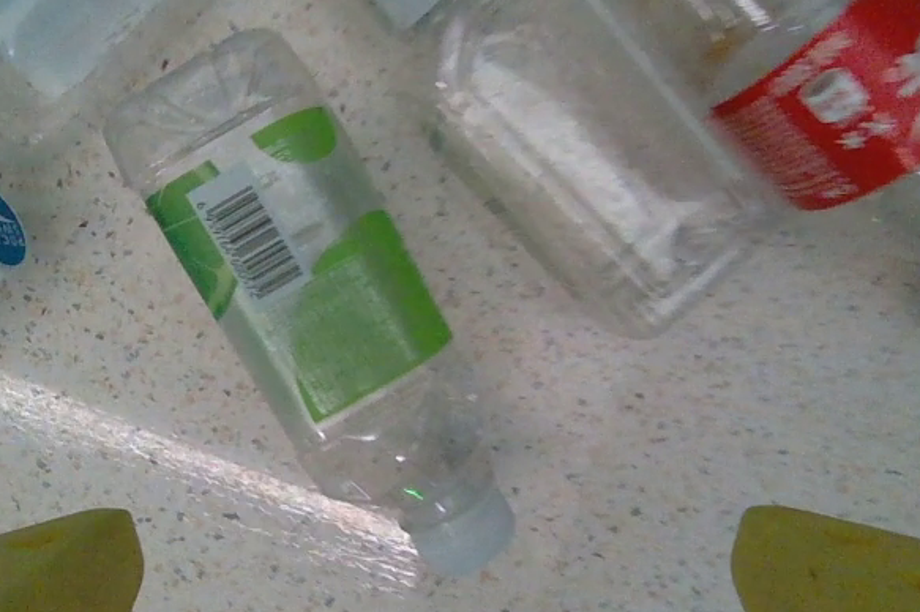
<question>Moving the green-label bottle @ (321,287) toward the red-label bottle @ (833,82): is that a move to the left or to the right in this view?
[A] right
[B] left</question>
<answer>[A]</answer>
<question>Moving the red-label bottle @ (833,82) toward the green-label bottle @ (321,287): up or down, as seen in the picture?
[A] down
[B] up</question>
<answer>[A]</answer>
